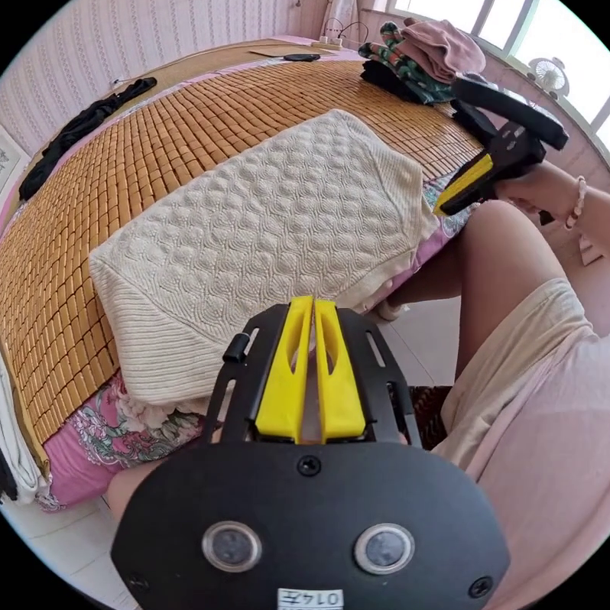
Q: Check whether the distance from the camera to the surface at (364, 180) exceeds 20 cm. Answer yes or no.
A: yes
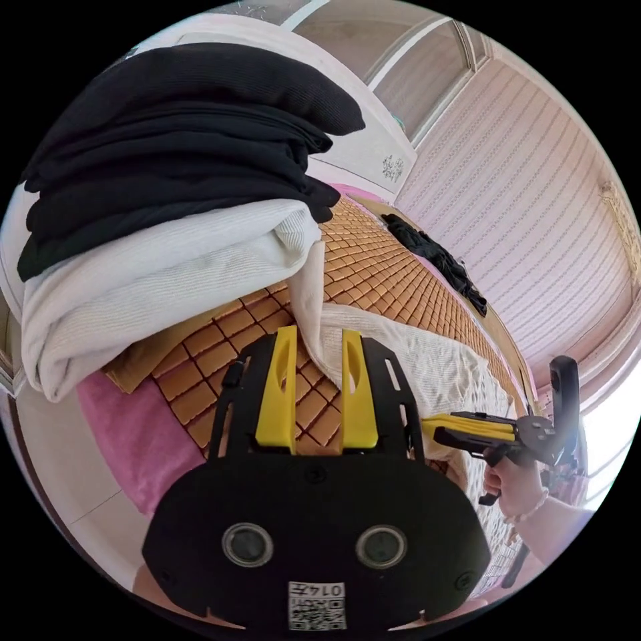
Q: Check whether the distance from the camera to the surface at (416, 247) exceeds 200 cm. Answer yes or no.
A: no
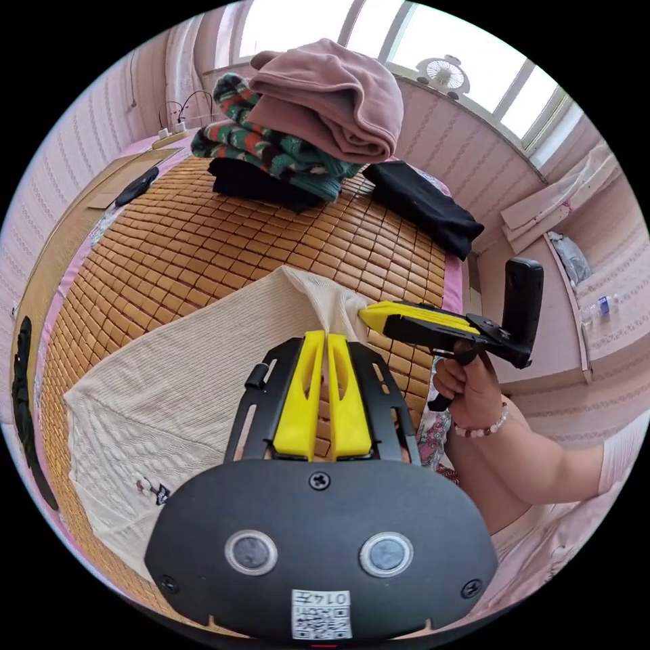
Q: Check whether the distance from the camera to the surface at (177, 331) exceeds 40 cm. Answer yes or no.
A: no
